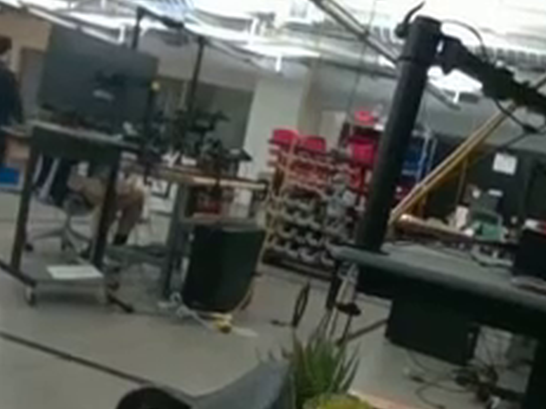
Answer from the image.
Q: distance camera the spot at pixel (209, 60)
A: 4.92 metres
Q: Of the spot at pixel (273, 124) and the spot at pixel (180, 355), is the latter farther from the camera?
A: no
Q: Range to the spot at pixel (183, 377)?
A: 2.78 metres
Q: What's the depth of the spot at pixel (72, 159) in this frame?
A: 3.98 metres
